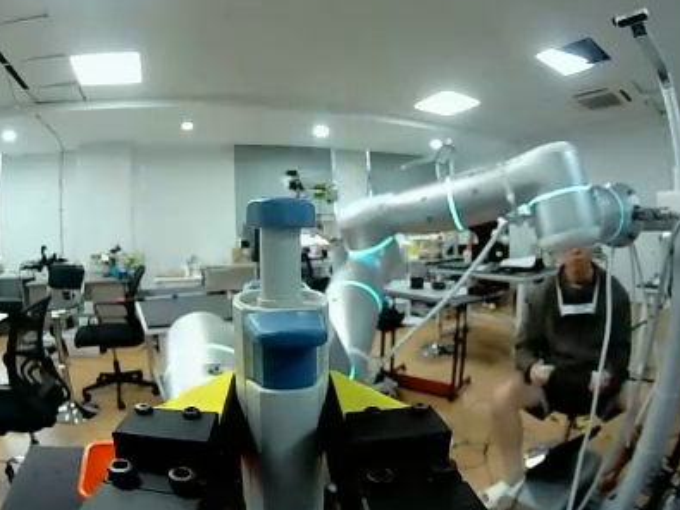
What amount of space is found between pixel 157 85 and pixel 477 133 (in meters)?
4.98

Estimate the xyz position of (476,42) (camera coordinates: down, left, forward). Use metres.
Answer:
(-1.726, -1.211, 2.537)

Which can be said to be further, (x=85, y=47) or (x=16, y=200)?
(x=16, y=200)

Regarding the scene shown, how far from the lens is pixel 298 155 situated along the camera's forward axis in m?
5.73

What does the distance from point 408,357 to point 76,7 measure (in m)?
3.83

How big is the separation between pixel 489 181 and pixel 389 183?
5.90 meters

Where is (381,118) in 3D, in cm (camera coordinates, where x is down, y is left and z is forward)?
(-180.3, -59.3, 462.4)

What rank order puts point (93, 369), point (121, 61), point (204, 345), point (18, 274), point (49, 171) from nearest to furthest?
point (204, 345) < point (121, 61) < point (93, 369) < point (18, 274) < point (49, 171)

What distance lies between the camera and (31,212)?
3.69 meters

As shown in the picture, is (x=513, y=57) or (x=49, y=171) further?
(x=49, y=171)

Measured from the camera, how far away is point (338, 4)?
201.9cm

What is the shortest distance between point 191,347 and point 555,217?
22.53 inches

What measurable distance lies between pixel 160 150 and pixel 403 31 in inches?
149.62

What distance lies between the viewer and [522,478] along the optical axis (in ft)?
3.27

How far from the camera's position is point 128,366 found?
2.70 metres

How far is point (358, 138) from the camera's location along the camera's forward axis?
18.194ft

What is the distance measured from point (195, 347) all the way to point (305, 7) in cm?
242.4

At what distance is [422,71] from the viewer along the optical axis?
3225mm

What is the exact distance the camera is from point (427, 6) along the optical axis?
6.690ft

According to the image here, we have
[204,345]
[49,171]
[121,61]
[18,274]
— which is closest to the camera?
[204,345]

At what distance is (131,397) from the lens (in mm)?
2192

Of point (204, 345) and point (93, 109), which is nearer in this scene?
point (204, 345)

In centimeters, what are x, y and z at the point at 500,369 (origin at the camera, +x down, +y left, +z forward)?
(96.2, -138.2, 279.3)
